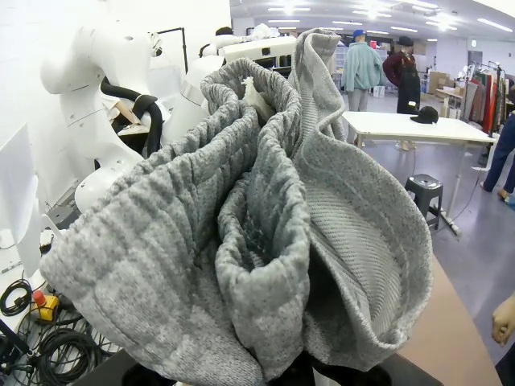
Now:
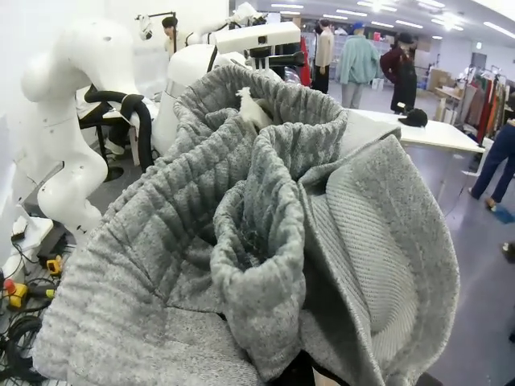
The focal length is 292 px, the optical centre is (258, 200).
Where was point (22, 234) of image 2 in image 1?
[49, 245]
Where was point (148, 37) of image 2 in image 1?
[158, 53]
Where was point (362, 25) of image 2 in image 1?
[362, 32]
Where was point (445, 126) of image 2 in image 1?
[455, 121]
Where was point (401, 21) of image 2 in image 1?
[396, 27]
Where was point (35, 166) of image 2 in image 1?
[47, 188]
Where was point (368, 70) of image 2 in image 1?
[372, 76]
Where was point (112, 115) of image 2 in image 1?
[126, 132]
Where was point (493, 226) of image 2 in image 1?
[507, 216]
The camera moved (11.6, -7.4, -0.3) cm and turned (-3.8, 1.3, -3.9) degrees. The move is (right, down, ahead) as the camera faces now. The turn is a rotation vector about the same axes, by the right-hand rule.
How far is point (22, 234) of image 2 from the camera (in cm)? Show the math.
Match in image 1: (49, 245)
Lens distortion: too large to triangulate
Depth by eye ≈ 86.2 cm
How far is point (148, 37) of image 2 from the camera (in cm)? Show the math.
Match in image 1: (158, 53)
Lens distortion: too large to triangulate
Depth by eye ≈ 209.1 cm
